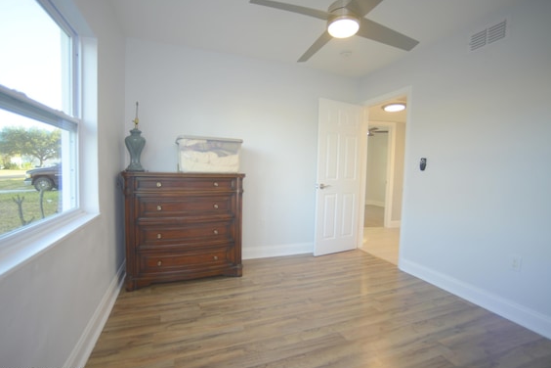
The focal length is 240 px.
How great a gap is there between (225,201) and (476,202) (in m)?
2.39

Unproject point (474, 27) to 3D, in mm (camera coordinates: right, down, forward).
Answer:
(1811, -1428, 2276)

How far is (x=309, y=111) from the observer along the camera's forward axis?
3344mm

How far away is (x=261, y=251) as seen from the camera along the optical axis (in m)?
3.18

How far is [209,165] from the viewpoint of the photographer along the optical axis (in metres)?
2.45

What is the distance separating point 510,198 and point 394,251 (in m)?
1.81

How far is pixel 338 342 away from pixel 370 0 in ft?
7.40

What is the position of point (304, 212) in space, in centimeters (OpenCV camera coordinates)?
(39, 41, 342)

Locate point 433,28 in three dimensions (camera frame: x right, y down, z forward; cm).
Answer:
(150, -148, 236)

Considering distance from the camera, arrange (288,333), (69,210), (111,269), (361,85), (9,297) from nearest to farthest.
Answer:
(9,297) → (69,210) → (288,333) → (111,269) → (361,85)

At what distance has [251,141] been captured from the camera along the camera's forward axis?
3.05m

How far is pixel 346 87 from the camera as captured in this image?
3.58m

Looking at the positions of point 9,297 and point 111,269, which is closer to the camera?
point 9,297

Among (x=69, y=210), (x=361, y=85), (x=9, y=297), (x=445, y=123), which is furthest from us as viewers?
(x=361, y=85)

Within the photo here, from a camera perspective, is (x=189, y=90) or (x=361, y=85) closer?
(x=189, y=90)

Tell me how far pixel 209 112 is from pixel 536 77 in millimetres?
2944

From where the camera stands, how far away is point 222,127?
290cm

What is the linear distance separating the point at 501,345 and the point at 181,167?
2.91m

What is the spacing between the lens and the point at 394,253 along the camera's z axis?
3.56 metres

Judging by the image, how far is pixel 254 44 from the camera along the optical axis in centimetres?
265

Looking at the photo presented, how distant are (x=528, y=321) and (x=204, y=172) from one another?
2960 millimetres

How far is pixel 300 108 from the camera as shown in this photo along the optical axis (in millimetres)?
3287

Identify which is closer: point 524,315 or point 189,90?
point 524,315
